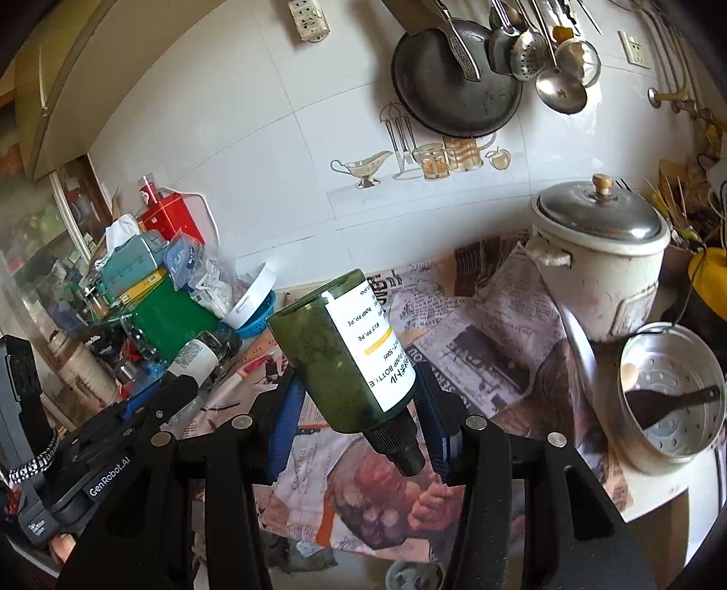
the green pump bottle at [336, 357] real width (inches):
1.5
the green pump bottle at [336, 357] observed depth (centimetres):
9.1
